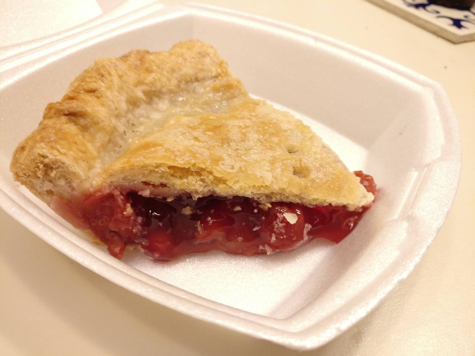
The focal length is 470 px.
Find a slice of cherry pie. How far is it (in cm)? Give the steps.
Pixel: (187, 163)
Opposite edges: (30, 134), (372, 199)
Size in pixels = sqrt((372 - 30)^2 + (199 - 134)^2) = 348 px
Real size ≈ 11.5 cm
Distance from the camera = focal length * real size / size in pixels = 470 * 11.5 / 348 = 15.5 cm
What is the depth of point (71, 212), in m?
0.146
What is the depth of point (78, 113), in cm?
14.8
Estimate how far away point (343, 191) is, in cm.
15.5
